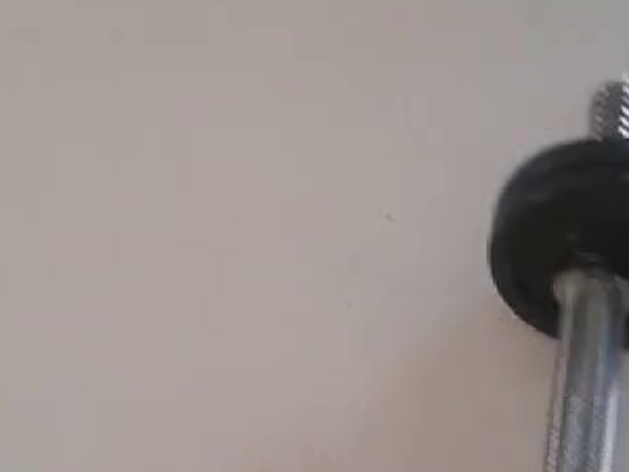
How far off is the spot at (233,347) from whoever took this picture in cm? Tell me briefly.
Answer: 46.3 centimeters, roughly.
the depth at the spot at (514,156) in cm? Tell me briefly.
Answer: Close to 53.7 centimeters.
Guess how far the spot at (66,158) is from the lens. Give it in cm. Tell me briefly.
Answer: Around 53.7 centimeters.
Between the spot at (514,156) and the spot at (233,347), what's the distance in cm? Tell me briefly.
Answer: Around 18.1 centimeters.
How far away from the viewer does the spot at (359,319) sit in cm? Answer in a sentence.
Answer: That's 47.4 centimeters.
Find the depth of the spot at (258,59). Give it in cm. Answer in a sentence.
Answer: It's roughly 58.2 centimeters from the lens.
